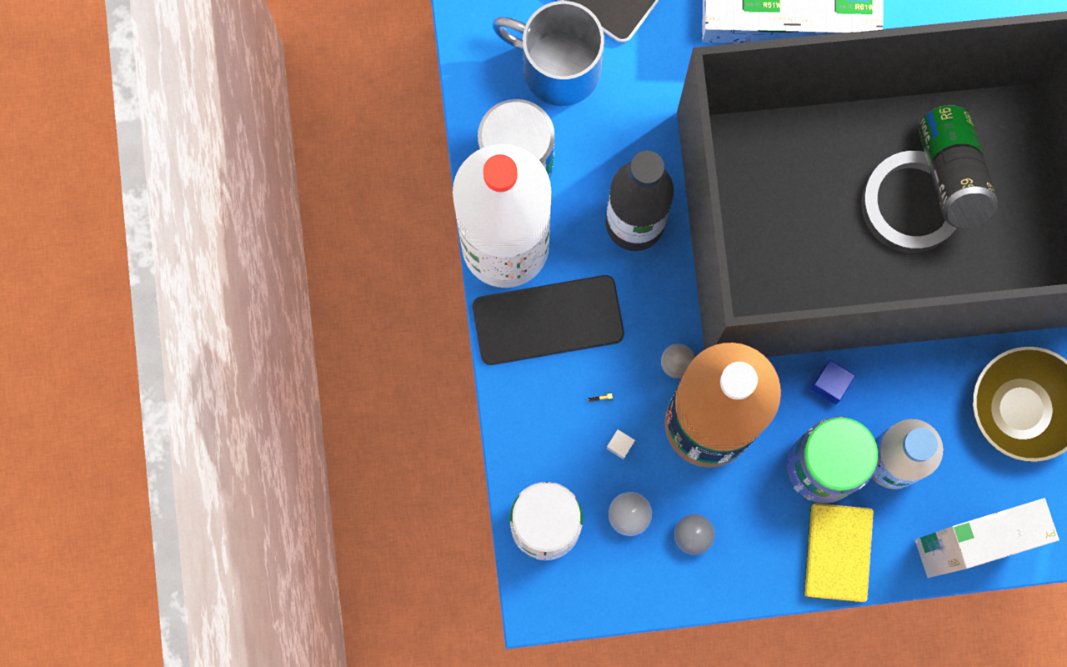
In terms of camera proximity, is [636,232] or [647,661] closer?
[636,232]

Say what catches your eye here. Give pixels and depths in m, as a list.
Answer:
- bottle (639, 203): 1.911 m
- block (620, 444): 2.023 m

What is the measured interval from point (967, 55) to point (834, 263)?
0.25m

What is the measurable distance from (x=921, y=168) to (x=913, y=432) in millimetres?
319

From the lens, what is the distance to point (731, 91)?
2013mm

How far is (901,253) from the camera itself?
2.07m

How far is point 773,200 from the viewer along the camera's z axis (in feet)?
6.83

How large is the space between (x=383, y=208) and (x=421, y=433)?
1.107ft

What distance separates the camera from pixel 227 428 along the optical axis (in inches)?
77.67

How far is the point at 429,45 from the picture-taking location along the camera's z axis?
10.092ft

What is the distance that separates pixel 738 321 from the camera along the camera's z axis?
184.0cm

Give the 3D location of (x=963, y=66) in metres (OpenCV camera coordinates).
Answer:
(0.419, -0.261, 2.009)

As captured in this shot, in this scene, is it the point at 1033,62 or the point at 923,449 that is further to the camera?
the point at 1033,62

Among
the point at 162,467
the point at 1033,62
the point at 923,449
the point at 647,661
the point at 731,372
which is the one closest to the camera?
the point at 162,467

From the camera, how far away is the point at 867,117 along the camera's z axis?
2094 millimetres

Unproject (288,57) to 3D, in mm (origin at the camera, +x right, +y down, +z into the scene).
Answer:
(-365, -413, 3073)

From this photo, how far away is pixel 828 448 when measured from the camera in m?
1.91

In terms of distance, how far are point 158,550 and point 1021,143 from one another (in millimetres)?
991
